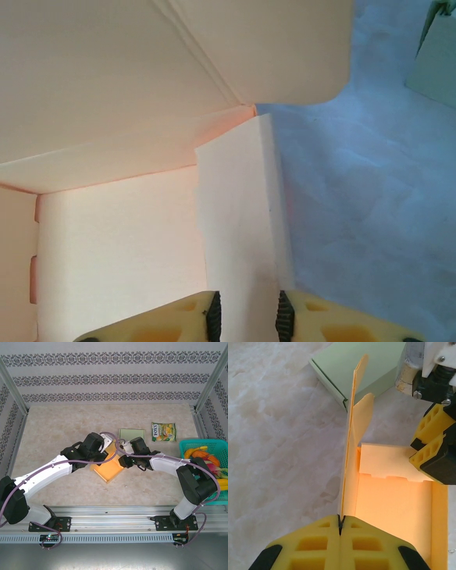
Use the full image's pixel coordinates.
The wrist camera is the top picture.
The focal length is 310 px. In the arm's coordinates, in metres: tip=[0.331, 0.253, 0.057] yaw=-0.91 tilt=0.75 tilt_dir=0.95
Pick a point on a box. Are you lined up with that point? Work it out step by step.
Box: pixel (235, 235)
Going straight down, the gripper lands at: (259, 303)
Error right in the image ≈ -0.009 m
Error up in the image ≈ 0.023 m
Image right, in the arm's axes = (cos(yaw), sin(yaw)) = (cos(-0.91), sin(-0.91)) = (0.614, -0.790)
Image up, in the arm's axes = (-sin(yaw), cos(yaw)) = (0.790, 0.614)
Move = error right · image right + error up · image up = -0.009 · (0.614, -0.790) + 0.023 · (0.790, 0.614) = (0.013, 0.021) m
New position = tip + move = (0.331, 0.253) + (0.013, 0.021) = (0.344, 0.274) m
Length of the move = √(0.013² + 0.021²) = 0.025 m
Lined up (within 0.02 m)? 0.025 ≥ 0.02, so no
